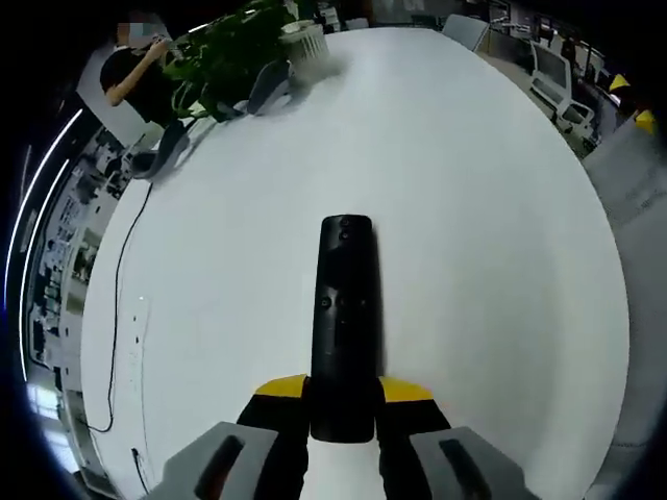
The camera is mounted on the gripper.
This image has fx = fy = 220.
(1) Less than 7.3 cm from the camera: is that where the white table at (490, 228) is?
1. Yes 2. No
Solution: 2. No
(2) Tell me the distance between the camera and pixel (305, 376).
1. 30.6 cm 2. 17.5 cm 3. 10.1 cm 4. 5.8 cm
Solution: 3. 10.1 cm
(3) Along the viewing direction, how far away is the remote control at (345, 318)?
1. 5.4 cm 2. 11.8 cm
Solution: 2. 11.8 cm
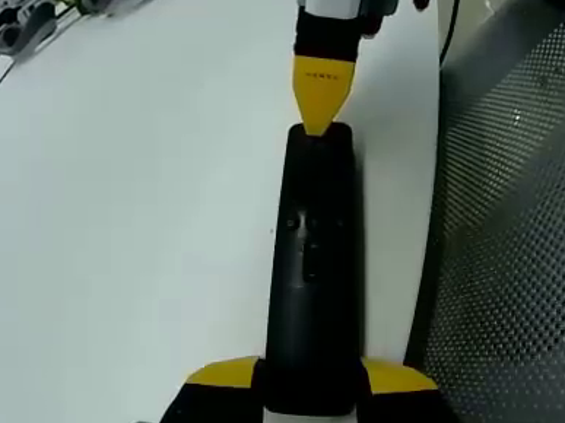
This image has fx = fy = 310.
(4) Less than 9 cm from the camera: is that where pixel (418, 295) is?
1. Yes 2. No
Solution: 2. No
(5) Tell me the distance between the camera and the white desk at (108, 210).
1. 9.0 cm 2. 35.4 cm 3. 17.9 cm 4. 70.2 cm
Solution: 3. 17.9 cm
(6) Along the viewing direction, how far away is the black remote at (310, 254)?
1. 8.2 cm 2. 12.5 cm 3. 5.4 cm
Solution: 2. 12.5 cm
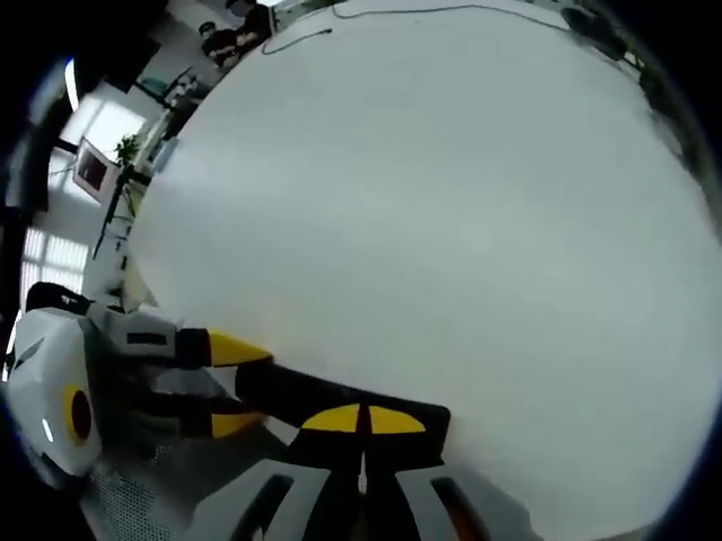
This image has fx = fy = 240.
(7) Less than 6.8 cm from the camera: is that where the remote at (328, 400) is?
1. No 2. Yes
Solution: 1. No
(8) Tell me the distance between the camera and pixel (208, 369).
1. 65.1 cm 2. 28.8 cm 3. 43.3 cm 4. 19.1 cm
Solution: 4. 19.1 cm
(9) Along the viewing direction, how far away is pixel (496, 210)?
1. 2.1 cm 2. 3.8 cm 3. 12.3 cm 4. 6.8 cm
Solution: 3. 12.3 cm
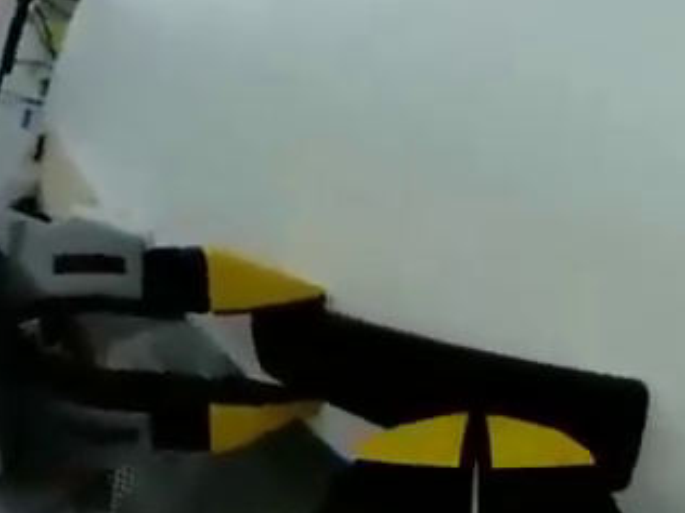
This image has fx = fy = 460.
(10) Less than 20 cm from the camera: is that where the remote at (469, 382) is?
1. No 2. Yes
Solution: 2. Yes
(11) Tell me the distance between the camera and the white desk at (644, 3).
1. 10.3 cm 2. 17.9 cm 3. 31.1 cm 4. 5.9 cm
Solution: 1. 10.3 cm
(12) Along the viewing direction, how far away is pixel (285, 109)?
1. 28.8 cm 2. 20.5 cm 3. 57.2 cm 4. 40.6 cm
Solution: 2. 20.5 cm
